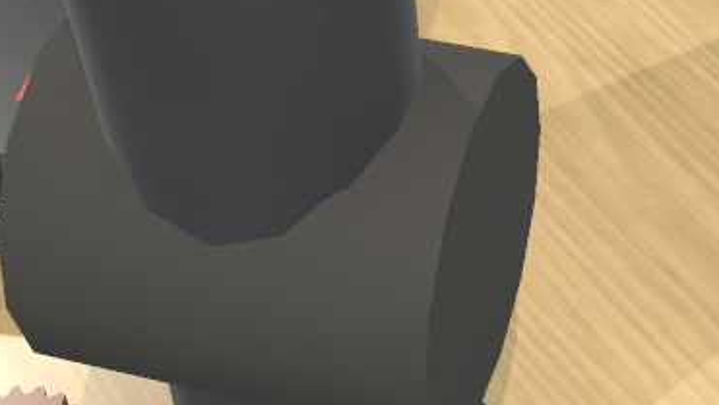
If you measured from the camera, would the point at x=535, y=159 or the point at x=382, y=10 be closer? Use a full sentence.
Between the point at x=535, y=159 and the point at x=382, y=10, the one closer to the camera is the point at x=382, y=10.
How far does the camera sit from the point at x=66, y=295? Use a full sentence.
Looking through the camera, the point at x=66, y=295 is about 33.5 cm away.
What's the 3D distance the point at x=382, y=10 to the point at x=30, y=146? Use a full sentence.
The point at x=30, y=146 lies at a distance from the point at x=382, y=10 of about 7.9 cm.
